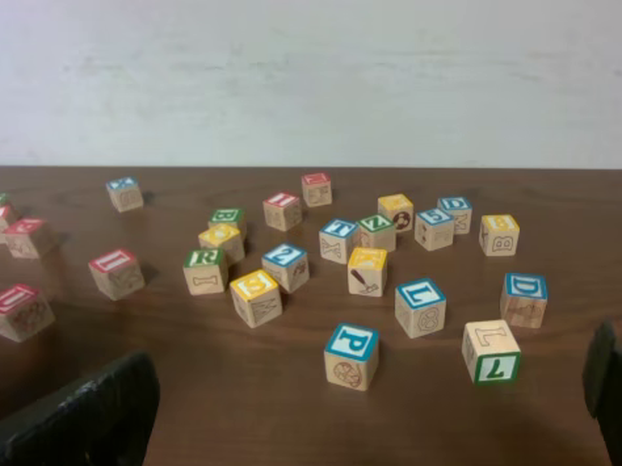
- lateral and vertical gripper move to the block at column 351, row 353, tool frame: left 0.5in, down 4.6in
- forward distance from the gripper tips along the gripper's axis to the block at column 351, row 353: 6.0in
